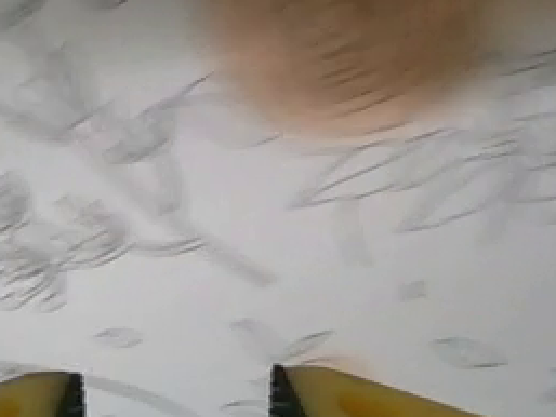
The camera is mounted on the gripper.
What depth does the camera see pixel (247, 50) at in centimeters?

12.2 centimeters

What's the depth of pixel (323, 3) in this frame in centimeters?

11.8 centimeters

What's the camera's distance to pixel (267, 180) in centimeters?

13.2 centimeters

